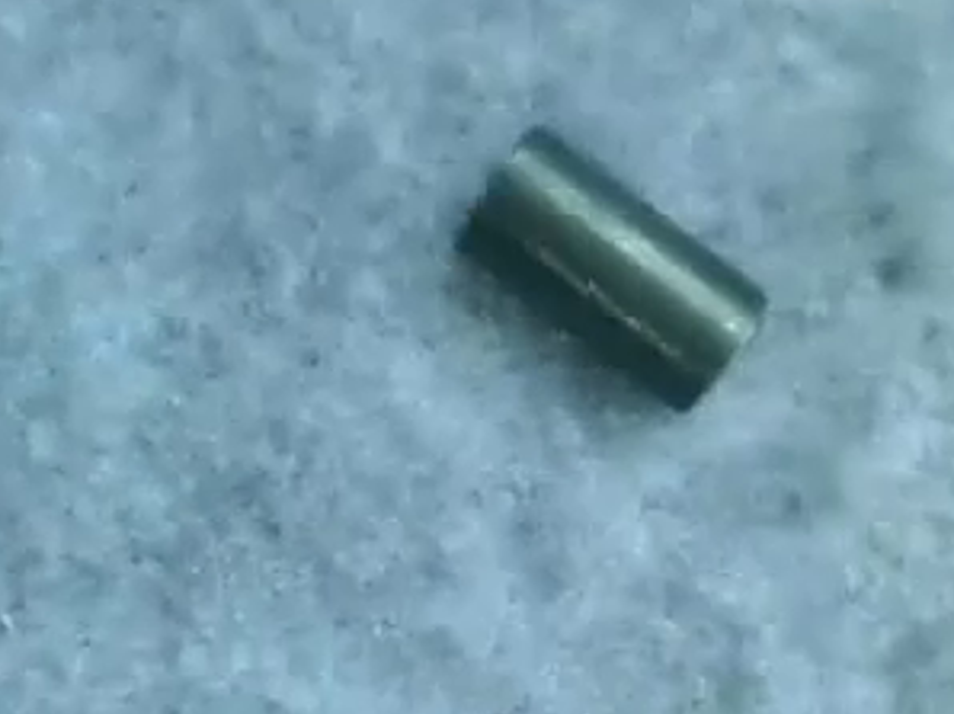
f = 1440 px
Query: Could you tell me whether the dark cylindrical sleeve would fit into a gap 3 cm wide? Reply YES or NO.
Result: YES
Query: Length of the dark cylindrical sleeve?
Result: Approx. 3.5 cm
